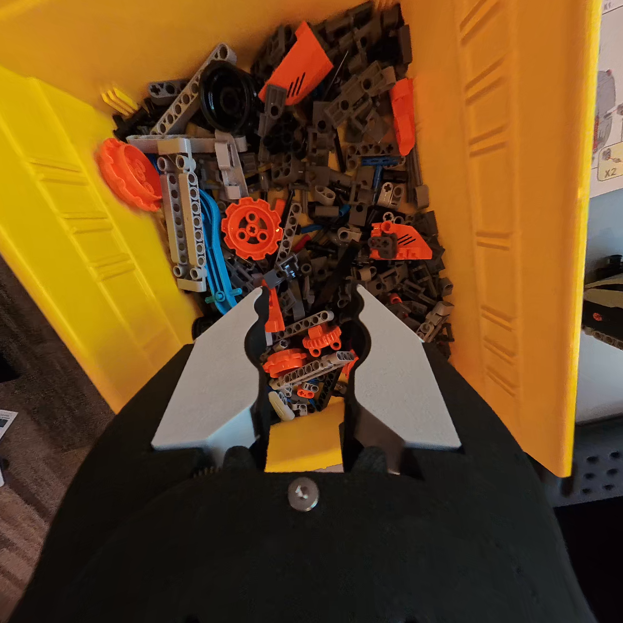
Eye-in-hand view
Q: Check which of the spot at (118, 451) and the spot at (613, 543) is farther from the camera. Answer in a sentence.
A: The spot at (613, 543) is further away.
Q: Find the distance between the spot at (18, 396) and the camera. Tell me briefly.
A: Close to 108.4 centimetres.
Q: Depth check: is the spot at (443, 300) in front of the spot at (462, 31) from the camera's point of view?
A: No.
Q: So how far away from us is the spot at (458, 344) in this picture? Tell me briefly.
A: Estimated at 20.5 centimetres.
